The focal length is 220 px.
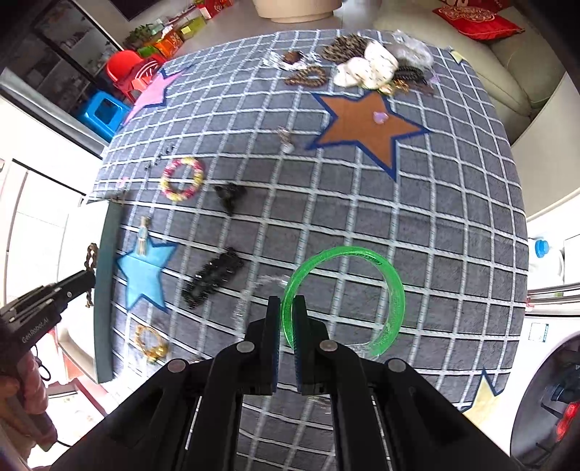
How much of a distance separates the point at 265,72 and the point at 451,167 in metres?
0.307

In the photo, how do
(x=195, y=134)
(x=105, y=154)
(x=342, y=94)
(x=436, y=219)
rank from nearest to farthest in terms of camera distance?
(x=436, y=219) < (x=342, y=94) < (x=195, y=134) < (x=105, y=154)

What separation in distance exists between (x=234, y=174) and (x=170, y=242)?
113 mm

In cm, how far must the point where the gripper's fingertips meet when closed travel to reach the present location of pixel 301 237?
9.6

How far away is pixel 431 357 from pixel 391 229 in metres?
0.134

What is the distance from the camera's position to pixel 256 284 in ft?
0.701

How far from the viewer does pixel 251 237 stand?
22.4cm

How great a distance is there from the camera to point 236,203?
236 mm

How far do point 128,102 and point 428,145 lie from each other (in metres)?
2.084

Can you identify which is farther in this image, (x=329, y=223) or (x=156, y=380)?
(x=329, y=223)

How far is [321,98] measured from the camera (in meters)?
0.244

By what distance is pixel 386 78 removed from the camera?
0.201 metres

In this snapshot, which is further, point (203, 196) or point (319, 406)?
point (203, 196)

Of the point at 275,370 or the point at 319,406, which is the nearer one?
the point at 275,370

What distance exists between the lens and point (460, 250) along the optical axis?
0.174 metres

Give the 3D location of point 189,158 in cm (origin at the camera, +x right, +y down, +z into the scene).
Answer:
(-12.9, -12.2, 26.8)

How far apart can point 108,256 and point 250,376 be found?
1.039 ft

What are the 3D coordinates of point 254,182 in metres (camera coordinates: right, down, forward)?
(-0.033, -0.072, 0.236)

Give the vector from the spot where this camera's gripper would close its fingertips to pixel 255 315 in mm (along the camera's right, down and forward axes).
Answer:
(-28, 29, 79)

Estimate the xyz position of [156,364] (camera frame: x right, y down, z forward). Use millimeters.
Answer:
(-162, 148, 222)

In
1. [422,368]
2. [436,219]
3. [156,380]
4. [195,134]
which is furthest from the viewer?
[195,134]

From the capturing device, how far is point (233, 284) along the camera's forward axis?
0.219m

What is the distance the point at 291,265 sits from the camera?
21.0cm

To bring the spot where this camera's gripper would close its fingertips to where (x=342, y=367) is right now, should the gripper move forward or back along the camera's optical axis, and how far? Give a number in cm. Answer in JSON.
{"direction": "back", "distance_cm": 6.9}

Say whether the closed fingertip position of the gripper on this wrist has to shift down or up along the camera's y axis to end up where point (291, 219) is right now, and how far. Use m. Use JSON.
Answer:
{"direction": "up", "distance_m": 0.064}

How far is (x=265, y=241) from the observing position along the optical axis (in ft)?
0.721

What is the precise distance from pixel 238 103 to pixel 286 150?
127 millimetres
